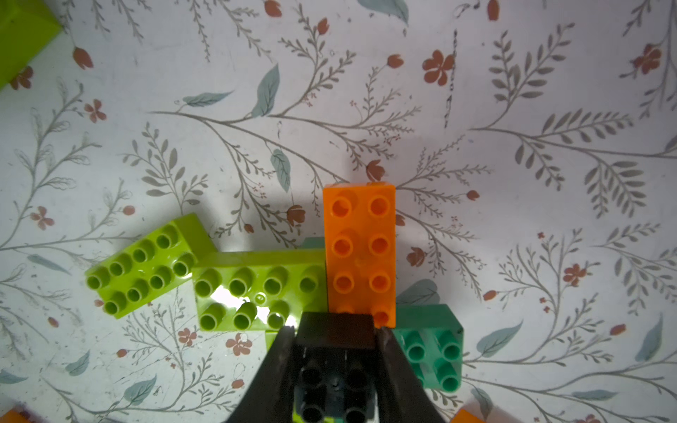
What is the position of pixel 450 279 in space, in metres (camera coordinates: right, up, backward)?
(0.072, -0.042, -0.148)

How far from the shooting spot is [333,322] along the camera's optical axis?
9.6cm

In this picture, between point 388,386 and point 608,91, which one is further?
point 608,91

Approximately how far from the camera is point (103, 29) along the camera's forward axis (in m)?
0.131

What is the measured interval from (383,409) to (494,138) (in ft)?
0.443

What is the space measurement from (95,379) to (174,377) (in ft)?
0.192

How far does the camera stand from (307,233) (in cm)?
14.7

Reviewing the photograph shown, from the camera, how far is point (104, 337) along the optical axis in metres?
0.165

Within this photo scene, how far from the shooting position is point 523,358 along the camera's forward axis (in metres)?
0.156

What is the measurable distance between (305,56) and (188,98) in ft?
0.232

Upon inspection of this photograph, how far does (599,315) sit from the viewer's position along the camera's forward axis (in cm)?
14.9

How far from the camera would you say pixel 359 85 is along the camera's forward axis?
0.431 feet

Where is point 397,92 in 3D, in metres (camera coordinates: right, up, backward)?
(0.034, 0.059, -0.131)

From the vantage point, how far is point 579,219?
5.49 inches

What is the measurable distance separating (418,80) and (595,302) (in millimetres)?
170

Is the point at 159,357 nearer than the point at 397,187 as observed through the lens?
No

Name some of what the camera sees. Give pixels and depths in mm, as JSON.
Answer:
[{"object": "held black brick", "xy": [335, 366], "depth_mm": 82}]
